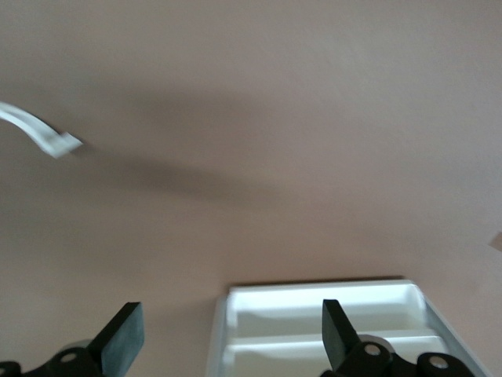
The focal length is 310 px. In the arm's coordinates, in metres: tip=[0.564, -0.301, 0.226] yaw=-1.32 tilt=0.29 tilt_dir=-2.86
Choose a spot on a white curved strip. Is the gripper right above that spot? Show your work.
White curved strip: at (56, 144)
Spot straight below the gripper: (243, 174)
Offset right in the picture ≈ -0.216 m
Offset up in the picture ≈ 0.043 m
Picture right, in the arm's axes = (cos(yaw), sin(yaw)) = (cos(-1.32), sin(-1.32)) = (0.248, -0.969)
Picture up, in the arm's axes = (-sin(yaw), cos(yaw)) = (0.969, 0.248)
Move = offset right × picture right + offset up × picture up = -0.216 × (0.248, -0.969) + 0.043 × (0.969, 0.248) = (-0.012, 0.220) m
Goal = tip + move = (0.564, -0.301) + (-0.012, 0.220) = (0.552, -0.081) m
Distance to move = √((-0.012)² + 0.220²) = 0.220 m
Lined up (within 0.02 m)? 0.220 ≥ 0.02, so no
